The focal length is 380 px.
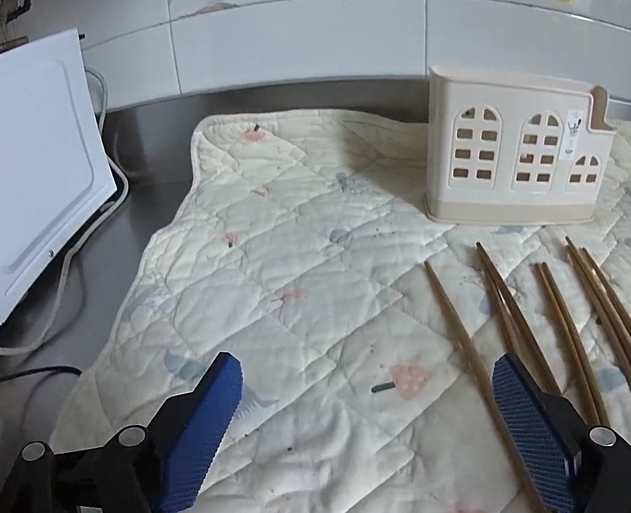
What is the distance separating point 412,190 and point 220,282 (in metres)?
0.229

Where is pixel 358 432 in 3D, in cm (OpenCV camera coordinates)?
(2.2, 9.9, 19.9)

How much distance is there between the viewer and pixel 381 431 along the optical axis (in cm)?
19.8

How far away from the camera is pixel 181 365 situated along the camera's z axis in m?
0.250

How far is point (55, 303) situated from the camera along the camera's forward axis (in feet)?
1.022

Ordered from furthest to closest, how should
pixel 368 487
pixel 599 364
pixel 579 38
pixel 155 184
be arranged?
pixel 155 184, pixel 579 38, pixel 599 364, pixel 368 487

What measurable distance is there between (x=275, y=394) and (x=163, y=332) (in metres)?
0.110

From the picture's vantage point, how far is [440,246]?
0.327m

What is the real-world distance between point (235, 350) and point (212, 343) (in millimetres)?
21

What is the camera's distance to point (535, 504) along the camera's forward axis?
0.474 ft

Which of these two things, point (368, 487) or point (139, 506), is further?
point (368, 487)

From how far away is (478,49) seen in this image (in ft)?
1.289

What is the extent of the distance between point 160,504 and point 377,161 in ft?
1.480

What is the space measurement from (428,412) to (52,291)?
392 mm

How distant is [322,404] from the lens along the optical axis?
0.217m

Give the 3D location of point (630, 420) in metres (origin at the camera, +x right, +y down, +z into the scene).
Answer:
(0.192, 0.105, 0.161)

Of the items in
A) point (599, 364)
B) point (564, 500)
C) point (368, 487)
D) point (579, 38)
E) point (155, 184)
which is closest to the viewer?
point (564, 500)

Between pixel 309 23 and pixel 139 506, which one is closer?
pixel 139 506

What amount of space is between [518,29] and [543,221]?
252 millimetres

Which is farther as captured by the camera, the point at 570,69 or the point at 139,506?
the point at 570,69

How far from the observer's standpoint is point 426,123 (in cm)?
40.8

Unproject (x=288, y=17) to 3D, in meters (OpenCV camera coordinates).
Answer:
(-0.042, -0.291, 0.403)

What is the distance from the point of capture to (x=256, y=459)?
0.629ft
